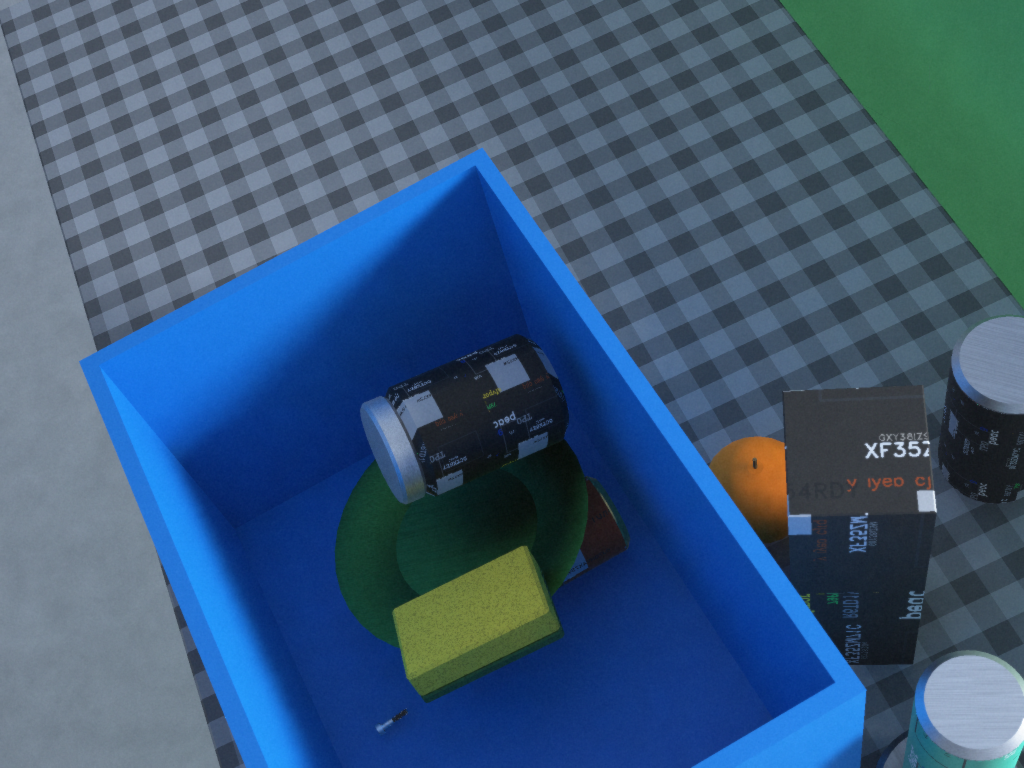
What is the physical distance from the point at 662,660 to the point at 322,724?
0.710ft

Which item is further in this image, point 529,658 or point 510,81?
point 510,81

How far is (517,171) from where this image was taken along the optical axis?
1.094 metres

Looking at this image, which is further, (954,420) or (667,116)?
(667,116)

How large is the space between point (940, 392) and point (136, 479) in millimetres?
517

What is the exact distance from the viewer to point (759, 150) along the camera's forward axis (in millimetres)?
1061

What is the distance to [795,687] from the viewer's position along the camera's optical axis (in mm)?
718

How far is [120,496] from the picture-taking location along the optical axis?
214.8 centimetres

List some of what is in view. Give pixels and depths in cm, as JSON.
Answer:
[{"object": "sponge", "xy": [476, 624], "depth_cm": 78.1}, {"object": "bolt", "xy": [389, 722], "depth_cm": 87.5}]

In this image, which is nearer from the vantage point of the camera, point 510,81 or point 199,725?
point 510,81

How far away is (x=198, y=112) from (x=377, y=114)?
16.0cm

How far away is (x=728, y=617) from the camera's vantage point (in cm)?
80.0

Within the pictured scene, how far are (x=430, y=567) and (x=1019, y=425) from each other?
1.163 feet

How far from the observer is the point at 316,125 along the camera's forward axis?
3.805 ft

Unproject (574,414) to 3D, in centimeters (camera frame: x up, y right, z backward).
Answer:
(-2.1, 4.3, -96.4)

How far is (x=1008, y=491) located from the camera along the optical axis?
864 millimetres

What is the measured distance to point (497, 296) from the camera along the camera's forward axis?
918 mm

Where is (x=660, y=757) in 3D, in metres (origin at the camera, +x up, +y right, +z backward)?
(-0.222, 0.088, -0.838)
